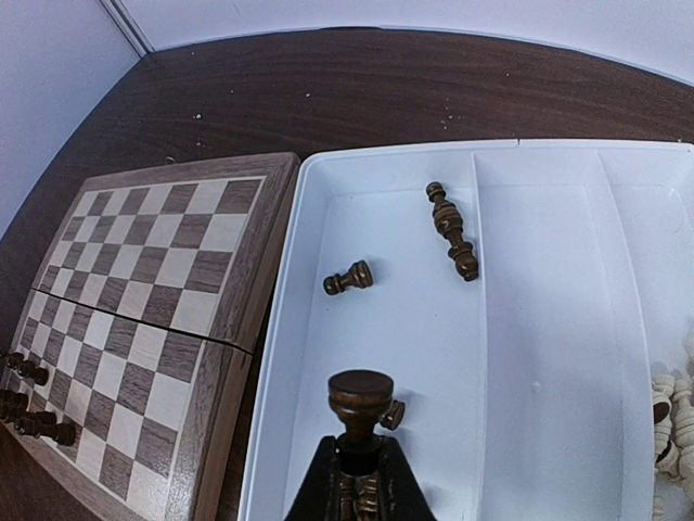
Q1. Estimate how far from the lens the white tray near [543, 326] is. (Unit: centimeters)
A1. Around 18 cm

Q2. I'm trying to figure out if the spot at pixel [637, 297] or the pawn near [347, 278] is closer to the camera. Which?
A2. The spot at pixel [637, 297]

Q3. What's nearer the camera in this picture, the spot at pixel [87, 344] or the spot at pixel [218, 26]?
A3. The spot at pixel [87, 344]

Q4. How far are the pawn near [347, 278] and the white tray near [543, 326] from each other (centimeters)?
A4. Around 11 cm

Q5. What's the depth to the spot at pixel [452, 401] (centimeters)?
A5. Around 17 cm

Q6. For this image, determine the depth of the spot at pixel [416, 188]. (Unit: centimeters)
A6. Around 24 cm

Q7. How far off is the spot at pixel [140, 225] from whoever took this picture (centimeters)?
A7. Around 27 cm

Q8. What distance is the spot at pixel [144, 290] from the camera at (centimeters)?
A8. Around 24 cm

